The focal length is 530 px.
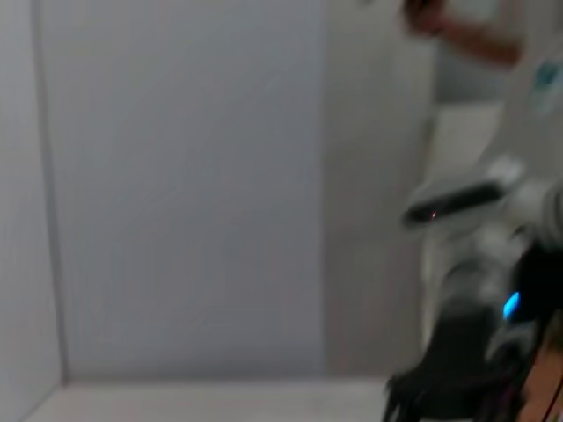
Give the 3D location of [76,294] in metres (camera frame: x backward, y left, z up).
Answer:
(-0.774, 0.285, -0.115)

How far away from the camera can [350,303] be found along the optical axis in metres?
1.282

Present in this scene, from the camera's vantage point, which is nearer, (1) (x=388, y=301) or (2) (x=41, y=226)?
(2) (x=41, y=226)

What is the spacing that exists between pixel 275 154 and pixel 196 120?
119 millimetres

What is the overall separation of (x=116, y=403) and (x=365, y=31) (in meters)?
0.968

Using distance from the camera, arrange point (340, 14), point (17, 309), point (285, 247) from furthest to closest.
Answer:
1. point (340, 14)
2. point (285, 247)
3. point (17, 309)

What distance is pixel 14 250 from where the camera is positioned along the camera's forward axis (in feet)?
2.155

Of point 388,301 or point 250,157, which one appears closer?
point 250,157

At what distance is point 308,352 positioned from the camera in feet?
2.566

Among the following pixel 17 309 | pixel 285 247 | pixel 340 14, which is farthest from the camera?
pixel 340 14

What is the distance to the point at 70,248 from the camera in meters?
0.764

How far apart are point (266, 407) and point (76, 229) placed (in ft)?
1.181

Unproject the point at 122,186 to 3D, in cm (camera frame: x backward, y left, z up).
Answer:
(-75.5, 21.5, 3.8)

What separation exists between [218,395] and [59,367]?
23.2 cm

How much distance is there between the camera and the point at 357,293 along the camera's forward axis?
1280 mm

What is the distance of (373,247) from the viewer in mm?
1269

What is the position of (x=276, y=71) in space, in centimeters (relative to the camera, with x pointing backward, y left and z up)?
(-73.5, -0.1, 19.5)

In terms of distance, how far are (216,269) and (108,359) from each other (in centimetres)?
20.8

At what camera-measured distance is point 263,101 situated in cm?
74.0

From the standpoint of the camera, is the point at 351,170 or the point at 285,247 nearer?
the point at 285,247

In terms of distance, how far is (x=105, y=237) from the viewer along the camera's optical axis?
764 mm

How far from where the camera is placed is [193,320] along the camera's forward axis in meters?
0.779

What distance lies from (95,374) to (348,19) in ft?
3.090
